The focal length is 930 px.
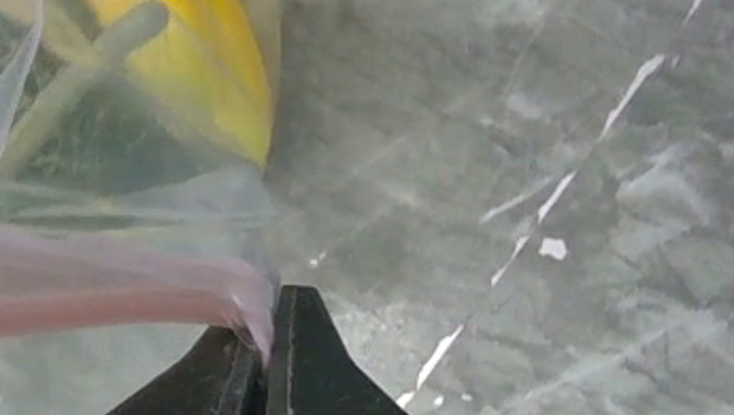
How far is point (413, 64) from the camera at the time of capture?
285 millimetres

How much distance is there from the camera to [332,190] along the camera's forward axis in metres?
0.30

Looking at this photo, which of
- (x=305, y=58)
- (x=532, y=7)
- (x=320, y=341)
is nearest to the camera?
(x=320, y=341)

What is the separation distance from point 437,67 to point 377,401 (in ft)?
0.65

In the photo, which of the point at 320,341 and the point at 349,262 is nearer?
the point at 320,341

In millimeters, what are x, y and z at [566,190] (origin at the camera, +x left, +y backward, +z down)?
(-58, -275, -5)

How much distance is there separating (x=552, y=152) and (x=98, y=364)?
0.583ft

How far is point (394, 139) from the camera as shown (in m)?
0.29

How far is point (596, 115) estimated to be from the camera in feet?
0.89

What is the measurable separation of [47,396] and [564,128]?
0.694 ft

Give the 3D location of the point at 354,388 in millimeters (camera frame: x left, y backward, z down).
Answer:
(2, -99, 19)

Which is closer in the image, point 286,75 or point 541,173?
point 541,173

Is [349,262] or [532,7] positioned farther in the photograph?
[349,262]

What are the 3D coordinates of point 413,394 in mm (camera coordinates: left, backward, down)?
(-14, -296, 59)

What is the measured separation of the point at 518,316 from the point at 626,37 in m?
0.09

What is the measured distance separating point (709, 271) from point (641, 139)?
0.04 m

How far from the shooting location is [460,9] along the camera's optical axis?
0.28 meters

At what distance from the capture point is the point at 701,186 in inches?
10.37

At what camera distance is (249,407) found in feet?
0.35

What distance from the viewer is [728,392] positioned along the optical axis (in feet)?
0.88

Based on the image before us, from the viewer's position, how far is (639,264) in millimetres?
271

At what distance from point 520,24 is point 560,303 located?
8.3 centimetres

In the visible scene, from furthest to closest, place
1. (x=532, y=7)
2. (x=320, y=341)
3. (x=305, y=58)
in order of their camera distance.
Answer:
(x=305, y=58), (x=532, y=7), (x=320, y=341)
